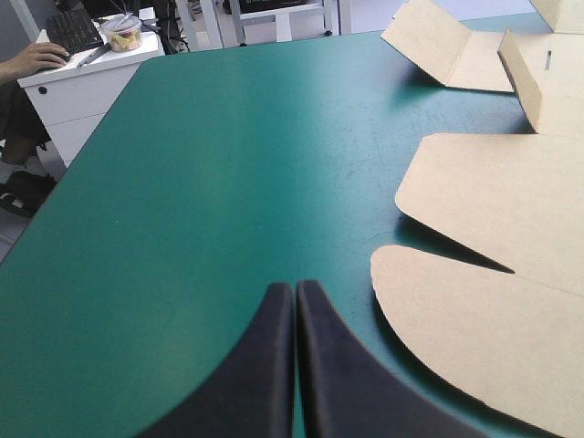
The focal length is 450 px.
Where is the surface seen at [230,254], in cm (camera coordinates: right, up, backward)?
(-4.9, -4.8, -37.9)

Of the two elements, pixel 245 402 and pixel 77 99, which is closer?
pixel 245 402

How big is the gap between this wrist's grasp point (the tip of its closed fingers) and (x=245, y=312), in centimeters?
21.9

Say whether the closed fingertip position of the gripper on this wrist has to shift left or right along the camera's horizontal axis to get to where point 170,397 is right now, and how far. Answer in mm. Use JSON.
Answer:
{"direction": "left", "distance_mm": 76}

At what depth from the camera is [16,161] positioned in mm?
1605

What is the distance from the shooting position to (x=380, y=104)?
0.546 metres

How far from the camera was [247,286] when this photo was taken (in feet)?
1.144

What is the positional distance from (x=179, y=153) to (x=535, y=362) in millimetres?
395

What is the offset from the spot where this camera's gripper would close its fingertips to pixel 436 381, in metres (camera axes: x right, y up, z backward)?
(0.087, -0.080, -0.152)

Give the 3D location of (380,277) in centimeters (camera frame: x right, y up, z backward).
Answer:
(6.7, -6.0, -33.3)

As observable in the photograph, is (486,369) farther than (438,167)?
No

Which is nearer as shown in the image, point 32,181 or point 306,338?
point 306,338

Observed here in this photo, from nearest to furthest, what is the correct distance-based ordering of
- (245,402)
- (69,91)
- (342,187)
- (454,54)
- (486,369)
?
(245,402) → (486,369) → (342,187) → (454,54) → (69,91)

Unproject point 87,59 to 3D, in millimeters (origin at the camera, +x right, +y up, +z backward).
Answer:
(-604, 411, -1366)

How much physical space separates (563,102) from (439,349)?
354 millimetres

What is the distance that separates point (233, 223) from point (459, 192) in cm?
20.4

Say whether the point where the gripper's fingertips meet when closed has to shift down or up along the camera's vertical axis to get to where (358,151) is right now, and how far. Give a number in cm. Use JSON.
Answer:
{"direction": "up", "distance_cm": 7.8}

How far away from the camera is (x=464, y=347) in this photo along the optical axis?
0.937 ft

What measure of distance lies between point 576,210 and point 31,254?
46.8cm

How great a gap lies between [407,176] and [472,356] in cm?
18.9

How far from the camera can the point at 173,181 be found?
0.474m

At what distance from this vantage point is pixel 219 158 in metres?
0.498

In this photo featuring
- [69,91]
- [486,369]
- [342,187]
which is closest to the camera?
[486,369]

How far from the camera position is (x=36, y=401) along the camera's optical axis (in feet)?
0.977

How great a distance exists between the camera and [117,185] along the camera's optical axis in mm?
482

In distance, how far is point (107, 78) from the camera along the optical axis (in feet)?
4.532

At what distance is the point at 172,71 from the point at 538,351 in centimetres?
62.2
